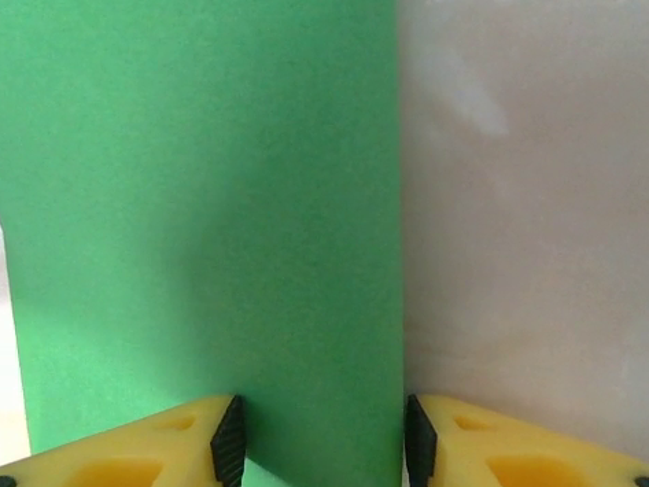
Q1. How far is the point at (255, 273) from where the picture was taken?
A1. 3.7 in

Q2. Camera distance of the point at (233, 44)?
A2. 3.3 in

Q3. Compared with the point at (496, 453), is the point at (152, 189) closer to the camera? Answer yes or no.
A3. No

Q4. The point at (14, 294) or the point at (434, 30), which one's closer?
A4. The point at (434, 30)

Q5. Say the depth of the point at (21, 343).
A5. 5.0 in

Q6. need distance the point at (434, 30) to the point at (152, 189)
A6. 2.2 in

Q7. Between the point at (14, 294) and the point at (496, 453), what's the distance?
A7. 4.3 in

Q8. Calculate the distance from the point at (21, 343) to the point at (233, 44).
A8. 3.6 in

